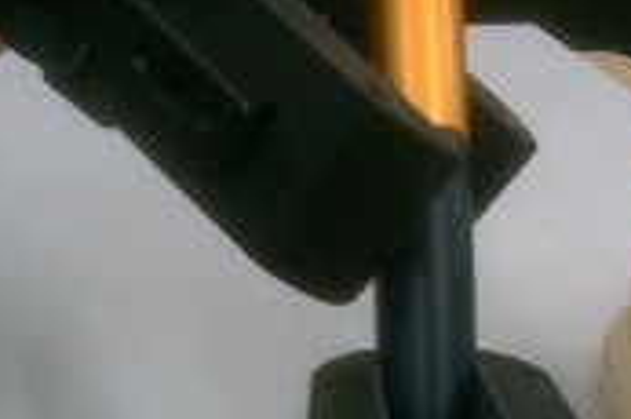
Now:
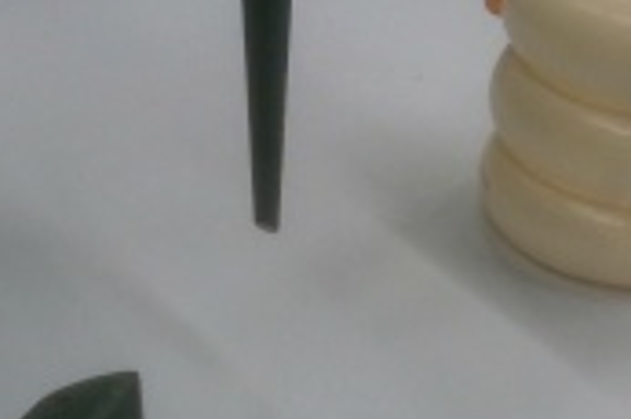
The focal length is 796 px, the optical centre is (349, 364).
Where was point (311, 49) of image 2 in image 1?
hidden
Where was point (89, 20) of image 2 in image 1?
hidden
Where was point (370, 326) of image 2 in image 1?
out of view
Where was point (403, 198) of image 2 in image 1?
[514, 349]
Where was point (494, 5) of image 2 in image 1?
out of view
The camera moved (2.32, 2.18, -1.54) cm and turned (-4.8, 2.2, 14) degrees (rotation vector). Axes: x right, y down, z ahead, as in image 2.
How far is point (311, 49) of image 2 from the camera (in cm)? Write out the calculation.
Match in image 1: hidden, so can't triangulate
Depth ≈ 40.6 cm
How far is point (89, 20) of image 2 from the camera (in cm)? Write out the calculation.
Match in image 1: hidden, so can't triangulate
Depth ≈ 42.7 cm
